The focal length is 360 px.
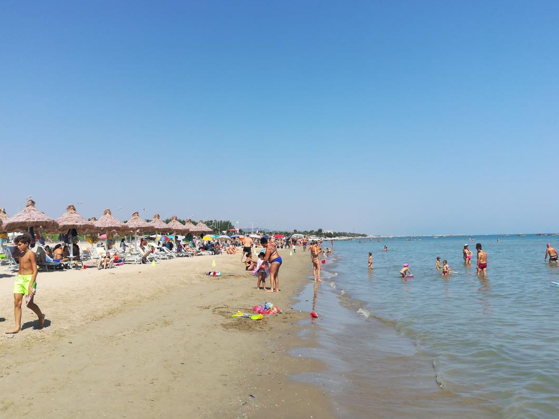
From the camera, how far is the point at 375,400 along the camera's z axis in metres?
4.18

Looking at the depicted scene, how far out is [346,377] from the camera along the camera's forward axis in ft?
15.7

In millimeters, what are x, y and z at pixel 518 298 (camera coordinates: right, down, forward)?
(7458, 2809, 11709)

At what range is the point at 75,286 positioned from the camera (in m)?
9.42

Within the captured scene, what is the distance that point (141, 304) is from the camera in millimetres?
8059

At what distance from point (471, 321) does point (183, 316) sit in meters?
6.49

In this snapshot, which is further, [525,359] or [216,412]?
[525,359]

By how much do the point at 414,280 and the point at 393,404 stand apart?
533 inches

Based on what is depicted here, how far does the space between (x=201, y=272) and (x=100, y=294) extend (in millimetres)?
6639

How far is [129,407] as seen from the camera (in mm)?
3334

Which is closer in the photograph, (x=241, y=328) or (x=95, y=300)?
(x=241, y=328)

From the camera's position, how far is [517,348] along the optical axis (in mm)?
6507

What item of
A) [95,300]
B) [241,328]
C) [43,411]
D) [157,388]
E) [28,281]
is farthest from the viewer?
[95,300]

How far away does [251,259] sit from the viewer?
17.1 metres

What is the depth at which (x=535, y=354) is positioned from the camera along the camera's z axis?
6.12m

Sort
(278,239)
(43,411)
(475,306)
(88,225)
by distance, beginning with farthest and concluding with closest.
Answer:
1. (278,239)
2. (88,225)
3. (475,306)
4. (43,411)

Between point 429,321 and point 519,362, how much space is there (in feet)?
9.32

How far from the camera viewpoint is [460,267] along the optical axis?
2347 cm

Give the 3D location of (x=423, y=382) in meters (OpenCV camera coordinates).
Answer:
(1.89, 2.29, 4.88)

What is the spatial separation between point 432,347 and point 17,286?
22.7ft

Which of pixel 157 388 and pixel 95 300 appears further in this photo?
pixel 95 300

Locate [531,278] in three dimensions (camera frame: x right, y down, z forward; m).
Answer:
(11.61, 3.20, 17.32)

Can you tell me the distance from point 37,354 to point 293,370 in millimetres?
3330
